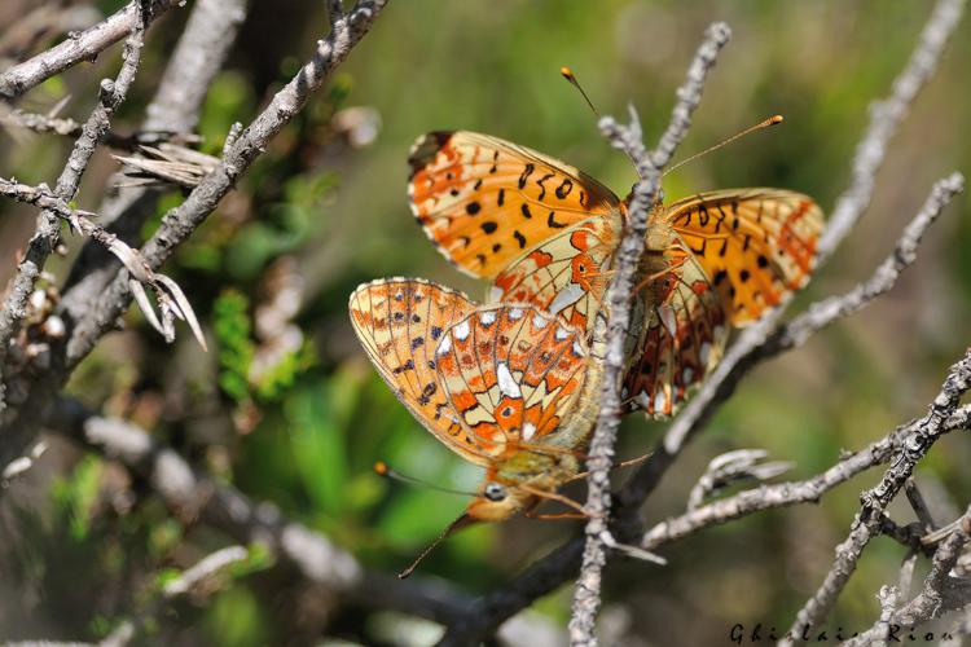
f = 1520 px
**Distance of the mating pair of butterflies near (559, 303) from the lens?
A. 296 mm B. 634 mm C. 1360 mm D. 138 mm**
D

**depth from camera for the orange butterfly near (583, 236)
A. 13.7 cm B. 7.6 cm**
A

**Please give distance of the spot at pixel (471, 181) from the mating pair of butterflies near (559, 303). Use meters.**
0.014 m.

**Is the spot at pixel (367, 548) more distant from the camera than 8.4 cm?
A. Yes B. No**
A

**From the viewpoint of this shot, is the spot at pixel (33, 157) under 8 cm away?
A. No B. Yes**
A

